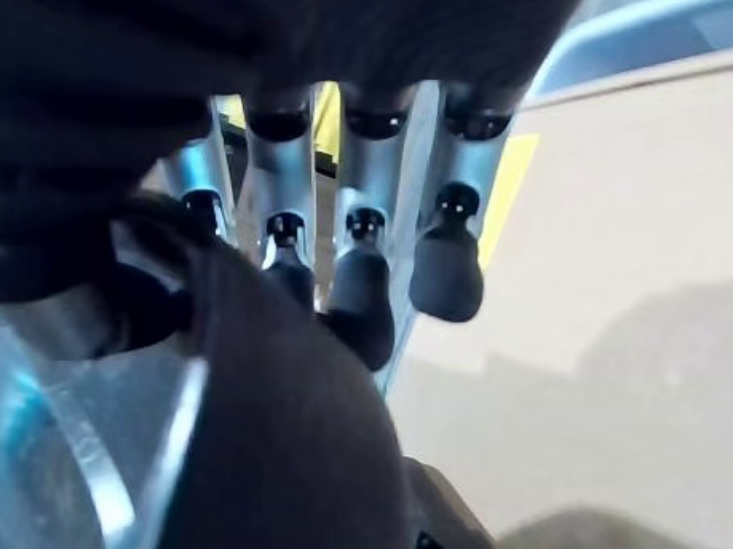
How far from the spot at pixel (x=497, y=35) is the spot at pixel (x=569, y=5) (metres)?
~0.010 metres
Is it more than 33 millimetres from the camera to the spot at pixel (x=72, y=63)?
yes
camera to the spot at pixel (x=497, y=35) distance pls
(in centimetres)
~8.0 centimetres
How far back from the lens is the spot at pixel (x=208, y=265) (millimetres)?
~67 millimetres
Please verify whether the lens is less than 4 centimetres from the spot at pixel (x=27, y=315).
no
